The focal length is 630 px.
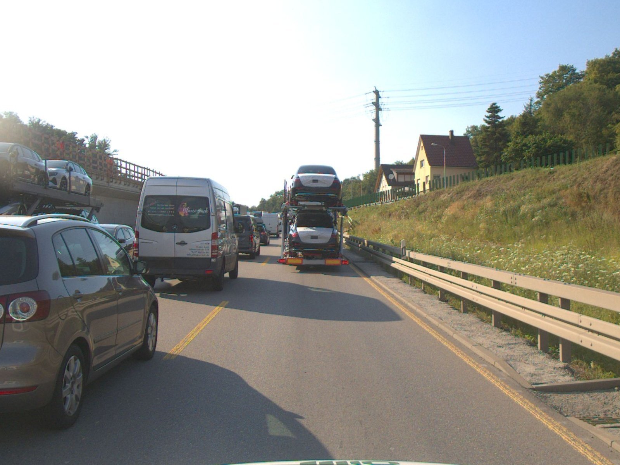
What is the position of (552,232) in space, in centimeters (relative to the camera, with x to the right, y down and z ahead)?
(1216, -1, 3119)

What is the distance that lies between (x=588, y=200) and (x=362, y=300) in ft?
76.5

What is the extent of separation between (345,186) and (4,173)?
35.5ft

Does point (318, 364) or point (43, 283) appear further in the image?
point (318, 364)

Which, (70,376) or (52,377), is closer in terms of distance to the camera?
(52,377)

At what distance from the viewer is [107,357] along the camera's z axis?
5.73 meters

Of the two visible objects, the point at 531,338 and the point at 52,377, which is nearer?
the point at 52,377

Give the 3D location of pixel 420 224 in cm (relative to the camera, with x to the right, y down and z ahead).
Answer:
(879, -59, 4956)

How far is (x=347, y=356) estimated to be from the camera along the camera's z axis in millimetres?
7763

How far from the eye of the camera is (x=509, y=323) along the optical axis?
33.8 ft

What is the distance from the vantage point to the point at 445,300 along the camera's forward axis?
14190 mm

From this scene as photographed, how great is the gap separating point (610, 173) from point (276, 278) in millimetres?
22835

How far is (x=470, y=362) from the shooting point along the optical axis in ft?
24.4

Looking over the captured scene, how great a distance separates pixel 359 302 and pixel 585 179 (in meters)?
28.0

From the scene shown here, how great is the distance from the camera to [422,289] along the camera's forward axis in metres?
15.9

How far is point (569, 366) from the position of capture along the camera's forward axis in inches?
282

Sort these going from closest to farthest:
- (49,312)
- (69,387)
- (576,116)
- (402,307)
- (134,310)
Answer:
(49,312)
(69,387)
(134,310)
(402,307)
(576,116)

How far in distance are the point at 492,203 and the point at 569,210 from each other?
9.08 meters

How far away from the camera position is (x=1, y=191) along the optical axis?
60.7 ft

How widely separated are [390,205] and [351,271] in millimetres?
52570

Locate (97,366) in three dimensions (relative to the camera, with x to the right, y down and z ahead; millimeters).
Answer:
(-1837, 1104, 5435)

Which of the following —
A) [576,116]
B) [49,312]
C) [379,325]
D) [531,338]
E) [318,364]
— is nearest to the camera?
[49,312]

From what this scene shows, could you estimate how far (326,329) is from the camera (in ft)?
32.6
